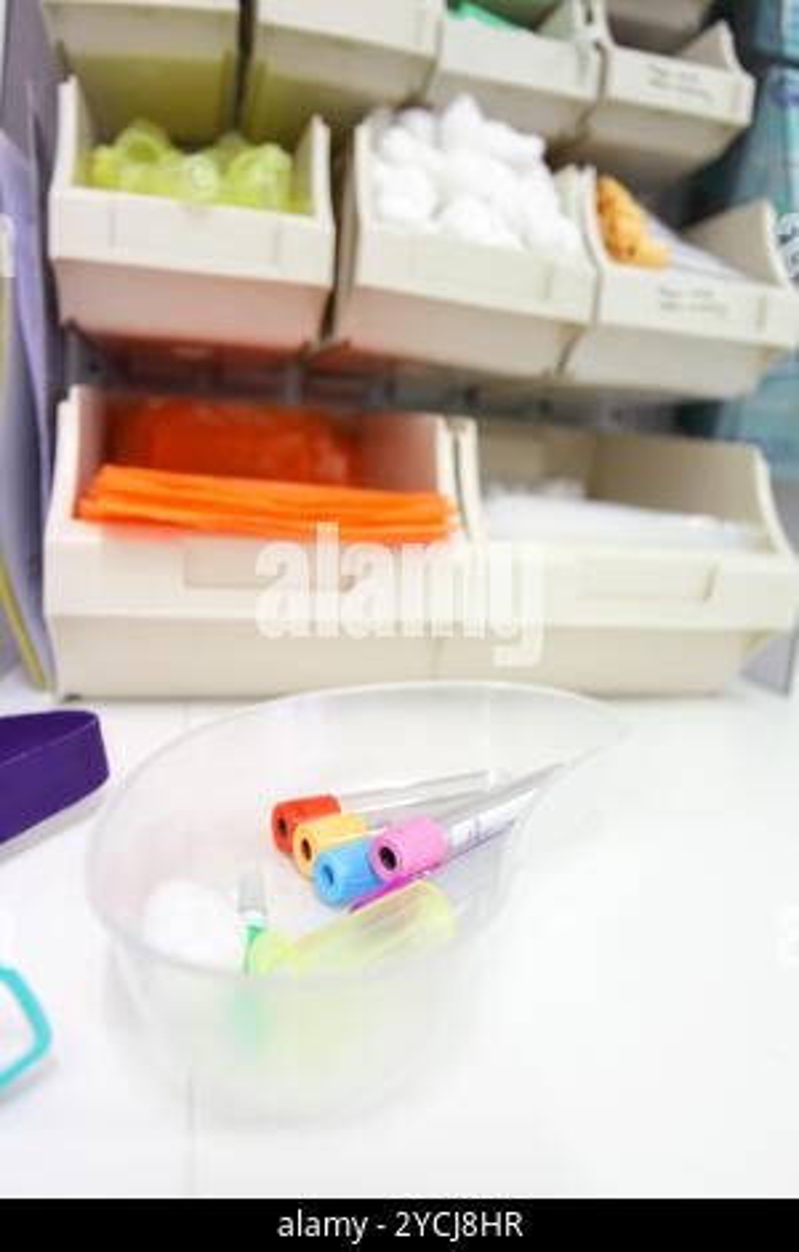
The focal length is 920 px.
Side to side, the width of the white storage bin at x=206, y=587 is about 190 mm.
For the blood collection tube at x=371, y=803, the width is 14 mm.
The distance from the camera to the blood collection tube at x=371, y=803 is 351 mm.
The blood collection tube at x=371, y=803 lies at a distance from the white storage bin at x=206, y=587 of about 131 mm.
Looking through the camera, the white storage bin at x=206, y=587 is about 415 mm away.
